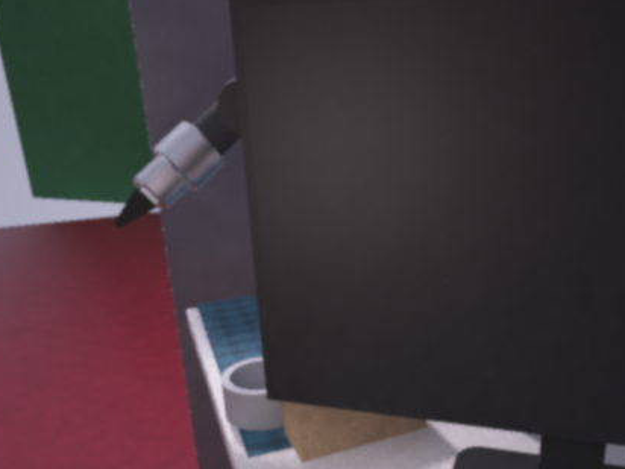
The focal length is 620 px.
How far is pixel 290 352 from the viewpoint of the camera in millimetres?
577

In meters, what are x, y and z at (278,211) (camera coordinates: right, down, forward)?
(-0.028, -0.019, 0.542)

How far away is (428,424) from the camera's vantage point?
693 mm

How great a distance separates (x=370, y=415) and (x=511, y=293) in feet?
0.801

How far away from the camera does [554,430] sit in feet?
1.651

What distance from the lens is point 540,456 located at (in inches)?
20.63

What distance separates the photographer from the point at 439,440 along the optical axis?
660 mm

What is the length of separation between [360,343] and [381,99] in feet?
0.690

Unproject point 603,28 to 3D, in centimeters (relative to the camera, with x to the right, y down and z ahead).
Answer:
(19.7, -13.9, 41.9)

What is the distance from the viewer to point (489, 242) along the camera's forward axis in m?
0.483

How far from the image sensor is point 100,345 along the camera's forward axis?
271.0 cm

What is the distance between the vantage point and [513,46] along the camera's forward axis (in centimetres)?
44.3

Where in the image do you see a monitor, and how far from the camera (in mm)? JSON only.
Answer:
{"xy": [622, 236], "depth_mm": 446}
